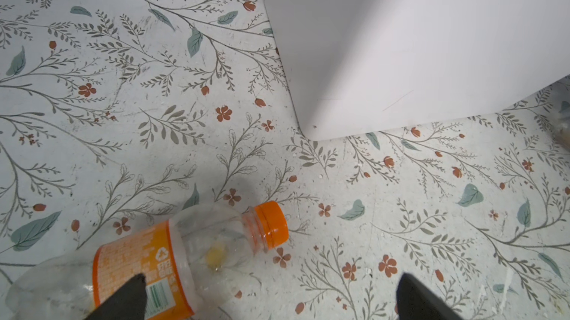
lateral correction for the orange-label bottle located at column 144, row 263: Left by 0.068 metres
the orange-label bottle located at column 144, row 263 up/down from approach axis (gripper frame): Down by 0.029 metres
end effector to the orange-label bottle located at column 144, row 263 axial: 0.037 metres
